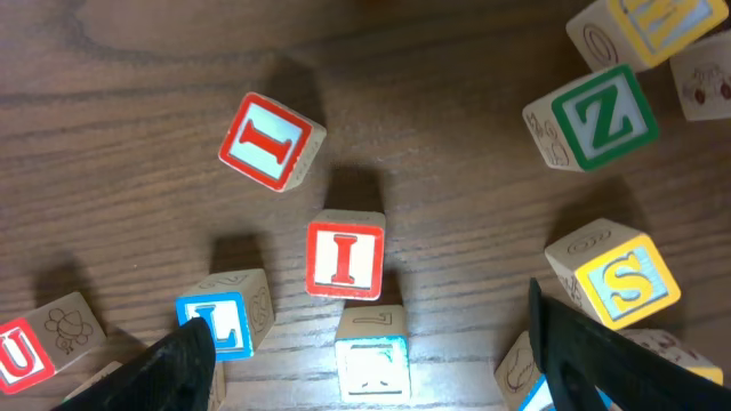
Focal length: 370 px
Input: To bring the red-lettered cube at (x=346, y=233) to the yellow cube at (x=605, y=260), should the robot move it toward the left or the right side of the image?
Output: Right
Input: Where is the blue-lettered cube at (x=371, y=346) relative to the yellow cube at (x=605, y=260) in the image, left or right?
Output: Left
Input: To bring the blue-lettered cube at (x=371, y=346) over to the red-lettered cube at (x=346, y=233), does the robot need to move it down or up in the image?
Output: Up
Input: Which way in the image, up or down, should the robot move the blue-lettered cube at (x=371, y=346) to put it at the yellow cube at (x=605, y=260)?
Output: Up
